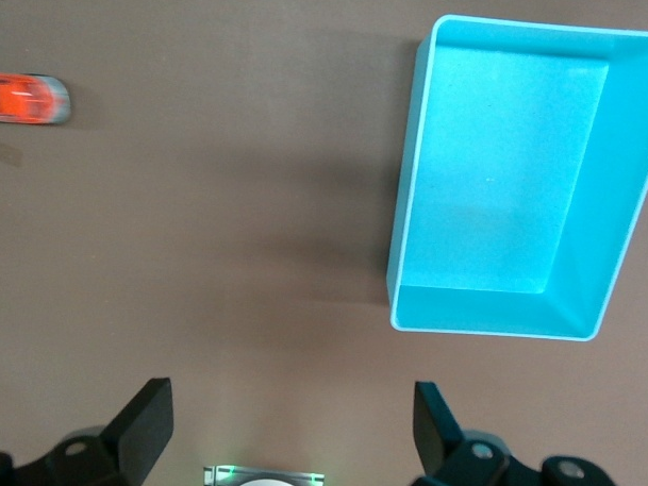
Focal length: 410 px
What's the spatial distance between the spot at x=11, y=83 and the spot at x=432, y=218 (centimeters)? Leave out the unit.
50.2
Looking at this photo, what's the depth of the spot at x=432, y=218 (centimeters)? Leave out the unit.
52.5
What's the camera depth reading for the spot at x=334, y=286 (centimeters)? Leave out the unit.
55.6
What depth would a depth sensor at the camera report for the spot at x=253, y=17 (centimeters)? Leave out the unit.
44.7
